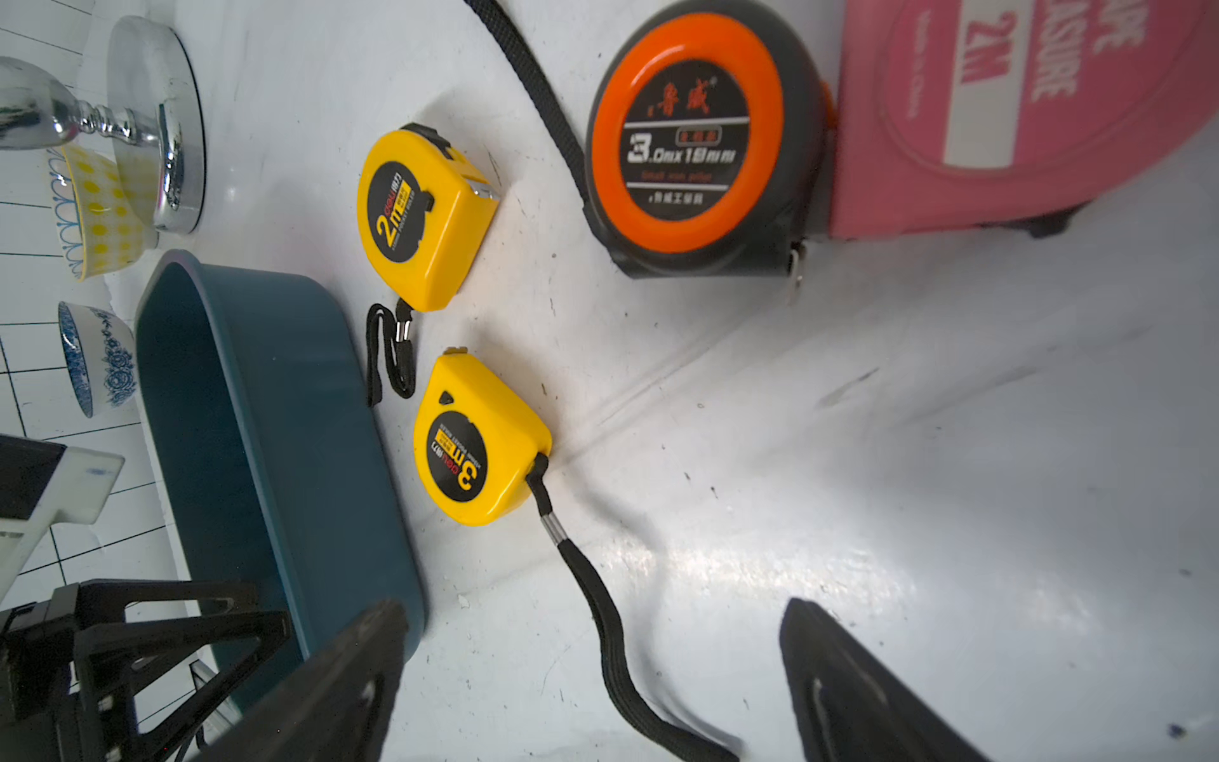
Depth of the black strap at (x=624, y=700) from the viewer? Round it.

approximately 16 centimetres

How wide do my fingers need to spread to hold the tape measure at (x=425, y=207)? Round it.

approximately 6 centimetres

